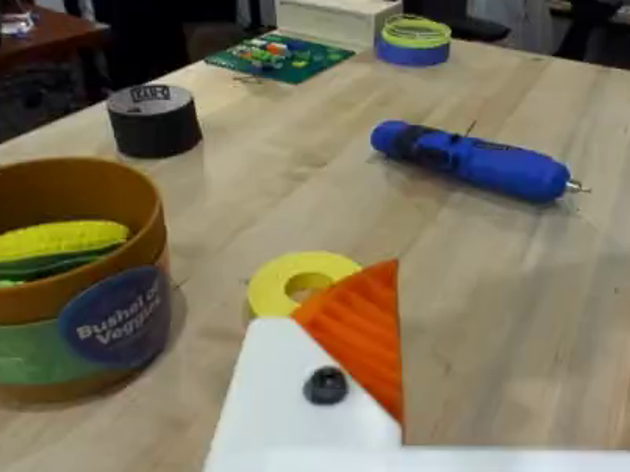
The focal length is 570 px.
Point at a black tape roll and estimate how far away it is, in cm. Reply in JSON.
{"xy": [153, 110], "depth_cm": 57.5}
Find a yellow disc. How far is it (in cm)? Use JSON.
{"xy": [305, 269], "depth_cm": 42.8}
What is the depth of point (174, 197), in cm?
52.9
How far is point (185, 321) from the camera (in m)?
0.401
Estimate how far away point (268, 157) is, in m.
0.603
